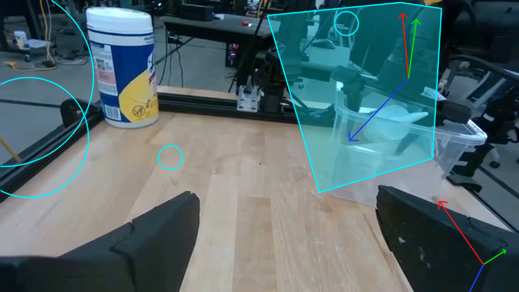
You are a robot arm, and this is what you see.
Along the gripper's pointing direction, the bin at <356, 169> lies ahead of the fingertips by 263mm.
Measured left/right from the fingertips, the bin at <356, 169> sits 131mm to the right.
